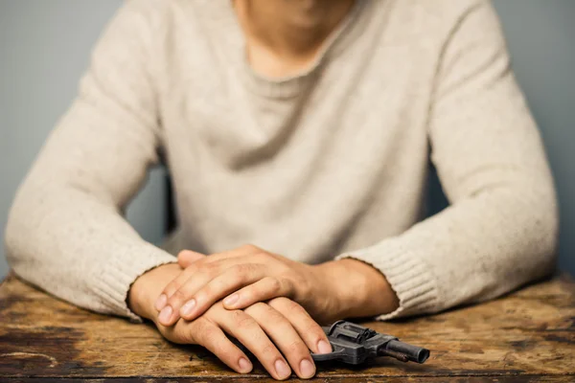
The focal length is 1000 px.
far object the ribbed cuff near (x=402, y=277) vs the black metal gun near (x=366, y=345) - the ribbed cuff
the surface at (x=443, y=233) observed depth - 95.8 centimetres
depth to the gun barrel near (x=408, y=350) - 78.0 centimetres
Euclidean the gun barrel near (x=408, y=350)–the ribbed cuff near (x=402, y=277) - 14.7 centimetres
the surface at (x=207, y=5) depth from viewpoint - 120.7 centimetres
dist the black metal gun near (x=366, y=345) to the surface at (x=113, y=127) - 46.4 centimetres
